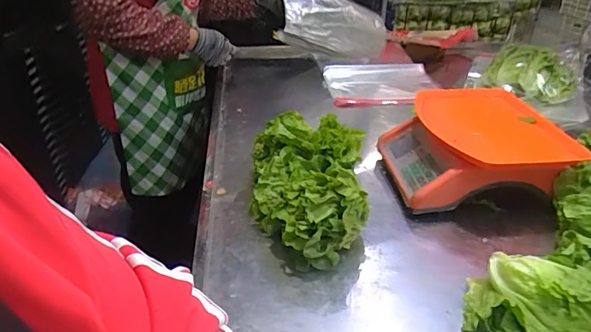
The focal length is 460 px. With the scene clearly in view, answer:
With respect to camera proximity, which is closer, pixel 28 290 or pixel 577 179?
pixel 28 290

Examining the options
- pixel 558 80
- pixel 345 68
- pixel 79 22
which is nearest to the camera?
pixel 558 80

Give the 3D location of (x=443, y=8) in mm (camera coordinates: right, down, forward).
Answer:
(748, -794, 2328)

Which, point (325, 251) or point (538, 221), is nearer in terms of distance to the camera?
point (325, 251)

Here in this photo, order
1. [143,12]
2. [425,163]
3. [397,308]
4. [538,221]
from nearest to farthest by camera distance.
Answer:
[397,308] < [538,221] < [425,163] < [143,12]

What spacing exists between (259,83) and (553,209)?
929 millimetres

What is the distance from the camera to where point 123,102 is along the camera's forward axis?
3.986ft

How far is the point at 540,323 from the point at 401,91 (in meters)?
0.848

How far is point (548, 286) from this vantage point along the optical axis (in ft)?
1.818

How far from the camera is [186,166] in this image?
4.431 ft

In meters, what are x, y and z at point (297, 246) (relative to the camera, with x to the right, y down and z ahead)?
(0.002, 0.114, 0.655)

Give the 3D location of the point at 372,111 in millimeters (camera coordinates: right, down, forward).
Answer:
(201, -143, 1205)

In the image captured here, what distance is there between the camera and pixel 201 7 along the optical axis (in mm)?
1424

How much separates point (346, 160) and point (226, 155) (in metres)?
0.333

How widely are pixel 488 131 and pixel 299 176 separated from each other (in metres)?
0.416

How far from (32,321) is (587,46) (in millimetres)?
1625

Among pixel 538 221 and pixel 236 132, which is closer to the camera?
pixel 538 221

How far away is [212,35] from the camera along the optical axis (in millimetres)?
1171

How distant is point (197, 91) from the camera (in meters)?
1.337

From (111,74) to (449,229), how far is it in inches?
35.80

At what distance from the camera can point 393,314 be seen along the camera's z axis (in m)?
0.617

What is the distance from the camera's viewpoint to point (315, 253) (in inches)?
26.02

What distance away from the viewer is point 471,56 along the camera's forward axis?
162.4 cm
